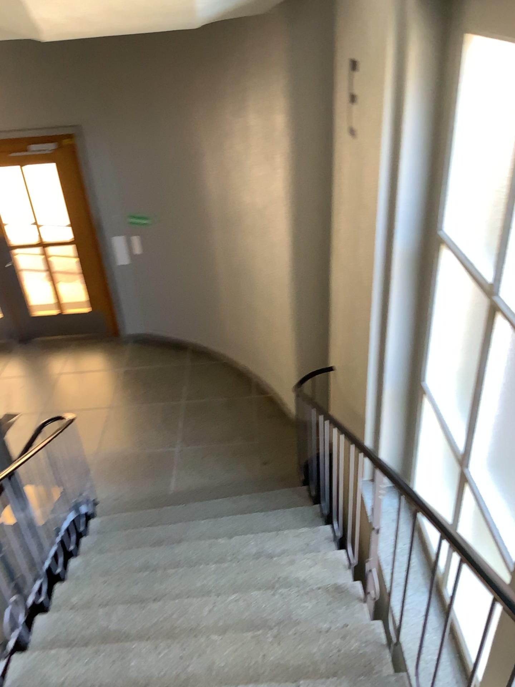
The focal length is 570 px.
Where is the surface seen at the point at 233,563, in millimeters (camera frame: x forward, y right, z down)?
(3189, -128, 1270)

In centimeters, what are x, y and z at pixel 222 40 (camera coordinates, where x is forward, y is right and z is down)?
(439, -26, -227)

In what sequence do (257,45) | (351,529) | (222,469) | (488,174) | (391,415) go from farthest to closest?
(222,469), (257,45), (391,415), (351,529), (488,174)

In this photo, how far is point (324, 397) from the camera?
188 inches

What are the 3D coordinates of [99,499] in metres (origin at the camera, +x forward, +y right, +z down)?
(4.47, -1.23, 1.27)

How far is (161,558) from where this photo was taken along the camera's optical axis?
3.36m

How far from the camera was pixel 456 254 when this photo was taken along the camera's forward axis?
8.97 feet

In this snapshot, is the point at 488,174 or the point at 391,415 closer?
the point at 488,174

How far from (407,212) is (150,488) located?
120 inches

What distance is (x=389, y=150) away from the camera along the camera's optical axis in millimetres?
2576

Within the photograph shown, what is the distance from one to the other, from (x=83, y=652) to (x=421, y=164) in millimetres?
2649

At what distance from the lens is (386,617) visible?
2.39 metres

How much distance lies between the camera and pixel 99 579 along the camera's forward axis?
126 inches

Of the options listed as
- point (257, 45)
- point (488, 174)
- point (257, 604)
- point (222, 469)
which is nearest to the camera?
point (488, 174)

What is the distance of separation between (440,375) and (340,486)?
830 mm

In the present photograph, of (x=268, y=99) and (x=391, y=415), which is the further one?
(x=268, y=99)

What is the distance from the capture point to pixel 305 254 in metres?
4.52

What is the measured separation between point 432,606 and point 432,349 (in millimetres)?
1307

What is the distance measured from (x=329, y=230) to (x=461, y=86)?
2.04m

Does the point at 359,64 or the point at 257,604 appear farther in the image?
the point at 359,64

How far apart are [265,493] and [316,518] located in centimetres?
66

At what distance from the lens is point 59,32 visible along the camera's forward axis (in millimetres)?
2914

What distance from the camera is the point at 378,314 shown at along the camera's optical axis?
3.05 m
